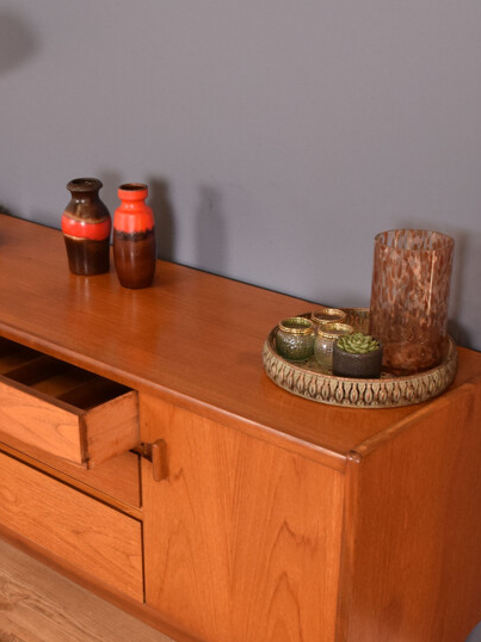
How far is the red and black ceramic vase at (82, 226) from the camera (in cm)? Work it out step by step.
Edge pixels: (85, 177), (85, 276)
True span ≈ 17.8 cm
Apparent span = 276 - 177 = 99 px
Focal length ≈ 1010 px
Depth = focal length * true span / apparent span = 1010 * 17.8 / 99 = 181.6 cm
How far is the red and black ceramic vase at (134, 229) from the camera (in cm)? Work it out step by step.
Edge pixels: (134, 183), (134, 289)
True span ≈ 18.3 cm
Apparent span = 289 - 183 = 106 px
Depth = focal length * true span / apparent span = 1010 * 18.3 / 106 = 174.4 cm
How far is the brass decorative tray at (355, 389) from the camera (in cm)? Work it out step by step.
Edge pixels: (262, 358), (458, 358)
True span ≈ 26.2 cm
Apparent span = 458 - 262 = 196 px
Depth = focal length * true span / apparent span = 1010 * 26.2 / 196 = 135.0 cm
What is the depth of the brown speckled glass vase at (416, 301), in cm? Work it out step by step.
Edge pixels: (414, 228), (405, 373)
True span ≈ 19.9 cm
Apparent span = sqrt((414 - 405)^2 + (373 - 228)^2) = 145 px
Depth = focal length * true span / apparent span = 1010 * 19.9 / 145 = 138.6 cm
